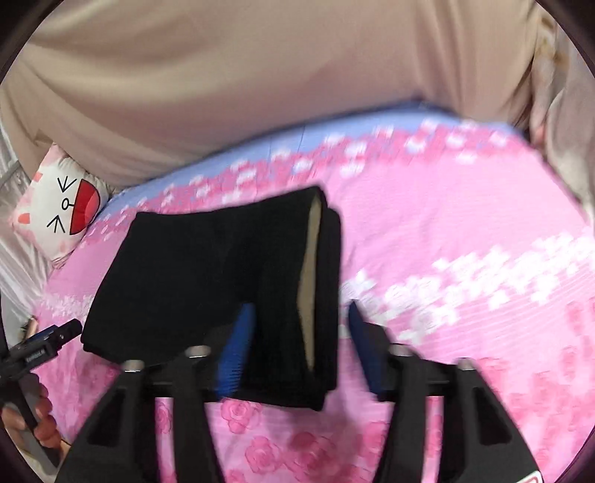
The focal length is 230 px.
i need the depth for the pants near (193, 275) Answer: Approximately 9.1 inches.
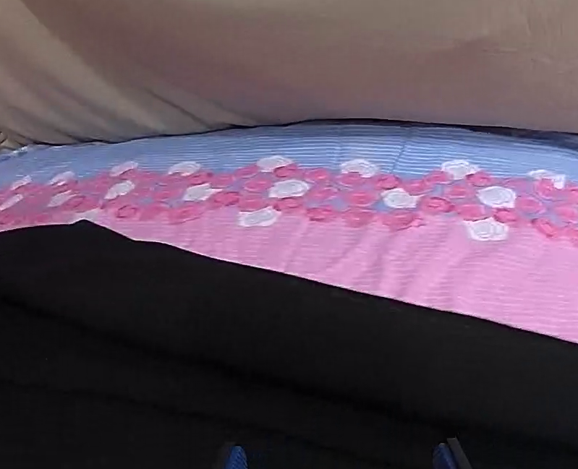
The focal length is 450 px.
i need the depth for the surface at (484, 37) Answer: Approximately 14.4 inches.
